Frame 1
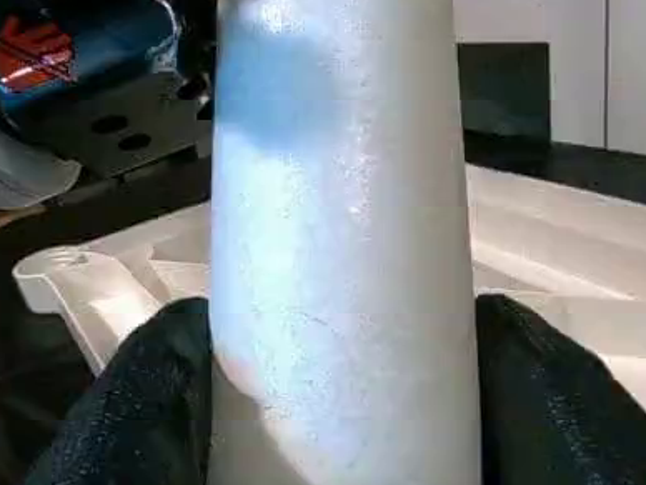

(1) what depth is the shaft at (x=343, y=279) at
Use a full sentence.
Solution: From the viewpoint of this photo, the shaft at (x=343, y=279) is 3.4 inches away.
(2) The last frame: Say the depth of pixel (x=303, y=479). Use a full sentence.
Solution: Relative to the camera, pixel (x=303, y=479) sits at a depth of 3.1 inches.
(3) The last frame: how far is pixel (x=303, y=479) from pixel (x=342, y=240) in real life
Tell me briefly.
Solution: Pixel (x=342, y=240) and pixel (x=303, y=479) sit about 1.2 inches from each other.
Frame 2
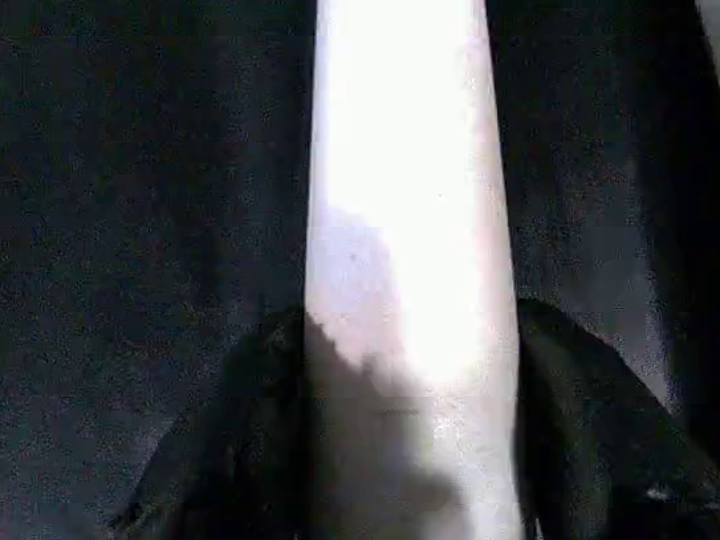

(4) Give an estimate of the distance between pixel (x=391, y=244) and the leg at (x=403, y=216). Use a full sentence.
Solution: As the crow flies, pixel (x=391, y=244) to the leg at (x=403, y=216) is 0.2 inches.
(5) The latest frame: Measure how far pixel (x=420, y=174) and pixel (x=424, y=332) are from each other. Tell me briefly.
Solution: The estimated distance from pixel (x=424, y=332) to pixel (x=420, y=174) is 1.2 inches.
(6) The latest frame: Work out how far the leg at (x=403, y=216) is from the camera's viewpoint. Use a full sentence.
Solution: The distance between the lens and the leg at (x=403, y=216) is 3.6 inches.
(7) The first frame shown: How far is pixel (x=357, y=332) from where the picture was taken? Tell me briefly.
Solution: Pixel (x=357, y=332) sits 3.3 inches from the camera.
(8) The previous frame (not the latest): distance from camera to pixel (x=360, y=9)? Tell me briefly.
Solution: The z-distance from the camera to pixel (x=360, y=9) is 3.9 inches.
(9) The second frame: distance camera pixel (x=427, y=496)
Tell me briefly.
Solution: The depth of pixel (x=427, y=496) is 3.0 inches.
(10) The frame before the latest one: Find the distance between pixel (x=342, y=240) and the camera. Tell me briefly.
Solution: The picture puts pixel (x=342, y=240) at a depth of 3.4 inches.
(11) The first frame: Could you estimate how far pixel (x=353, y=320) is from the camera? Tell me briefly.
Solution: The distance from the camera to pixel (x=353, y=320) is 3.3 inches.
